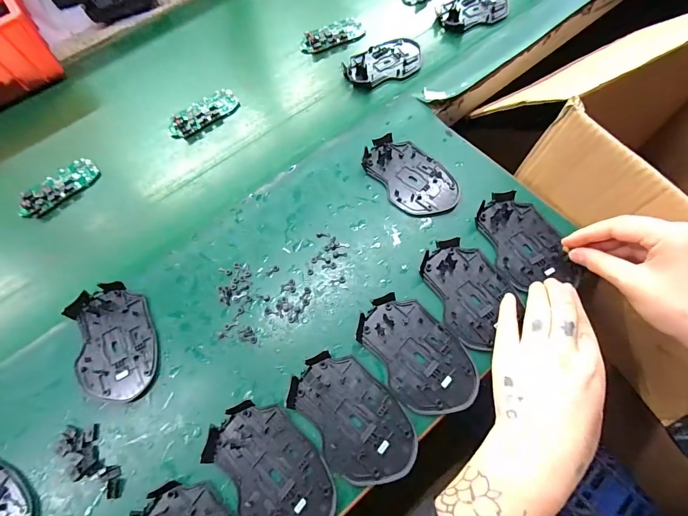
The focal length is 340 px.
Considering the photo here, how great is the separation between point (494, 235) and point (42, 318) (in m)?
0.529

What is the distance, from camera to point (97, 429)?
0.992ft

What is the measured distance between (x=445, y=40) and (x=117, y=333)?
561mm

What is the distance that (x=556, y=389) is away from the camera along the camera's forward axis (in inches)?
9.64

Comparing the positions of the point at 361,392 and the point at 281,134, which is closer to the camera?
the point at 361,392

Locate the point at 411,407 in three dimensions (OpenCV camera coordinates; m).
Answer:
(0.058, 0.129, 0.290)

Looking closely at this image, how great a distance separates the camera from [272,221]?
37.5 centimetres

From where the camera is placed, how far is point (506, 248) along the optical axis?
0.345 meters

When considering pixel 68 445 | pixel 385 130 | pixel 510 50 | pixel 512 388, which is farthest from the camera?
pixel 510 50

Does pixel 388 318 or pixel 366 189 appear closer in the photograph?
pixel 388 318

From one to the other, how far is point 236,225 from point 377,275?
166 millimetres

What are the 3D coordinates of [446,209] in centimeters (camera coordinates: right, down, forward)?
(11.1, -5.3, 36.6)

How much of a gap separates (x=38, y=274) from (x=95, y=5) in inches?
16.74

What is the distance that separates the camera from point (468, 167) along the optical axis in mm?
384

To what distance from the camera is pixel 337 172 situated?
1.303 ft

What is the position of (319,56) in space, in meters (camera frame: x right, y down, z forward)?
(-0.035, -0.293, 0.491)

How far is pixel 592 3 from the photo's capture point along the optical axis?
50.0 centimetres

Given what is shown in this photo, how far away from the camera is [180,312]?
34.2 cm

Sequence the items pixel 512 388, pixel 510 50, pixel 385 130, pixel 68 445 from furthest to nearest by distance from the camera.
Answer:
pixel 510 50, pixel 385 130, pixel 68 445, pixel 512 388

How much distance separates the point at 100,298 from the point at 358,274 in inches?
10.37

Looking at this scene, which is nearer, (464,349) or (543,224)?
(464,349)

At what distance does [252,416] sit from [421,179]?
0.296 m

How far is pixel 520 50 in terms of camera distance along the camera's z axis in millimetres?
469
